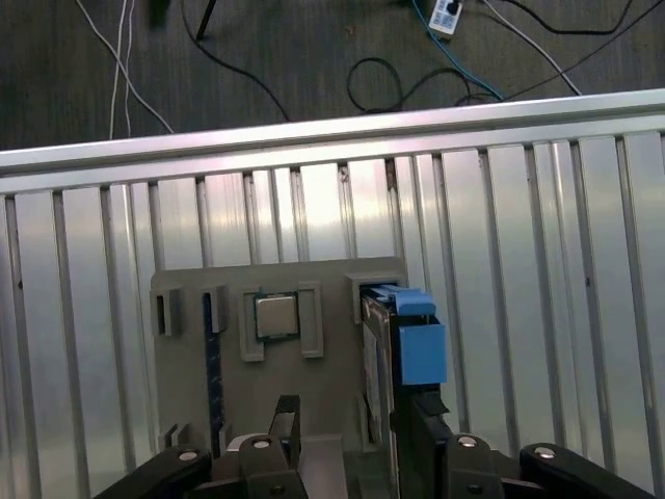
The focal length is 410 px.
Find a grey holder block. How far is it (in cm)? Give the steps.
Pixel: (308, 290)
Edges: (308, 281), (312, 357)
Size in pixels = √((312 - 308)² + (357 - 281)²) = 76 px
Physical size ≈ 5.9 cm
Depth = focal length × physical size / size in pixels = 410 × 5.9 / 76 = 31.8 cm
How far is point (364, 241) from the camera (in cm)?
34.7
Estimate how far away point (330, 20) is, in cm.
120.3
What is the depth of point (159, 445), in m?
0.311
